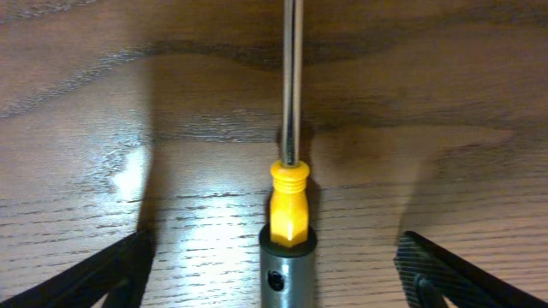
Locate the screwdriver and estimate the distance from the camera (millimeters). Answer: (288, 201), 77 millimeters
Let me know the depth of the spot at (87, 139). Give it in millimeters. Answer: 81 millimeters
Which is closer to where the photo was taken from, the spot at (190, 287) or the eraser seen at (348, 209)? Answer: The camera can't see the eraser from here.
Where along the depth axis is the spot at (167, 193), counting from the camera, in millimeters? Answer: 89 millimeters
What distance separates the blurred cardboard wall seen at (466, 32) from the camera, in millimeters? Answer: This image doesn't seem to have a blurred cardboard wall in it.
